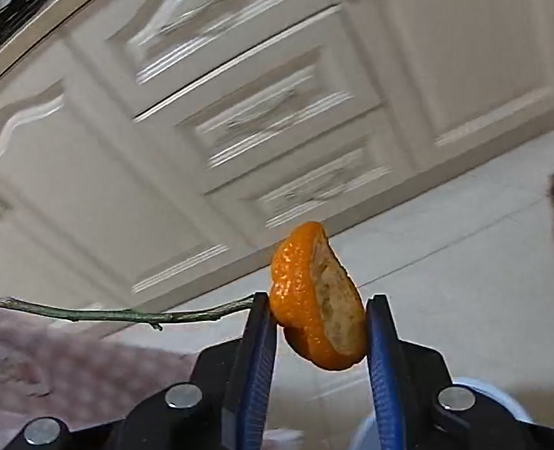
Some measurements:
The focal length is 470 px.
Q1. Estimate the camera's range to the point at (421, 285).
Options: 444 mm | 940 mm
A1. 940 mm

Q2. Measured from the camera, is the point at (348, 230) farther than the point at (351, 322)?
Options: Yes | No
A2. Yes

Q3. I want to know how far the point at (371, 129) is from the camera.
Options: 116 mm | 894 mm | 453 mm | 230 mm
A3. 894 mm

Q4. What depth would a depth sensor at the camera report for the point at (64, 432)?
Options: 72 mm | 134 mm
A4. 72 mm

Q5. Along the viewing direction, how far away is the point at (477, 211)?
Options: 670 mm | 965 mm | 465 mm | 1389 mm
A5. 965 mm

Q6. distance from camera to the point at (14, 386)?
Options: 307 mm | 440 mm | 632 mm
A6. 307 mm

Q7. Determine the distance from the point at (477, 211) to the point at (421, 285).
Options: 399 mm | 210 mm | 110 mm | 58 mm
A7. 210 mm

